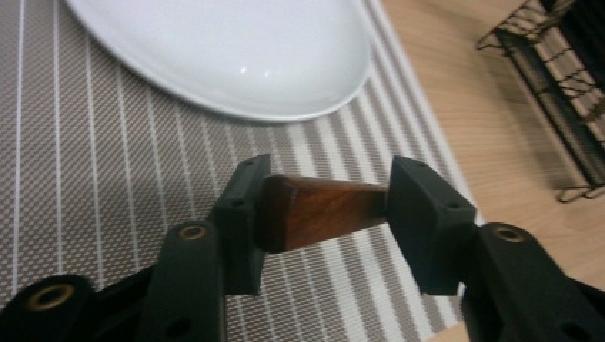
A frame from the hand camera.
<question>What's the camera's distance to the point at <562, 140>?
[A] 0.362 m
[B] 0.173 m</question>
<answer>A</answer>
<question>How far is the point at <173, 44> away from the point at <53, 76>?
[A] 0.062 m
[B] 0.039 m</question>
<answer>A</answer>
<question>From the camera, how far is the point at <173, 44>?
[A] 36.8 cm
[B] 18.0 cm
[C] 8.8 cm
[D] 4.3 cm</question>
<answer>B</answer>
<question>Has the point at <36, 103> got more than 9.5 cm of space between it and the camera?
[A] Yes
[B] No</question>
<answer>A</answer>
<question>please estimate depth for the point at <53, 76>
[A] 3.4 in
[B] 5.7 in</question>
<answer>B</answer>
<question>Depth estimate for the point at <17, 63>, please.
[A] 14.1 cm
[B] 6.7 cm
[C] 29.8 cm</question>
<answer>A</answer>
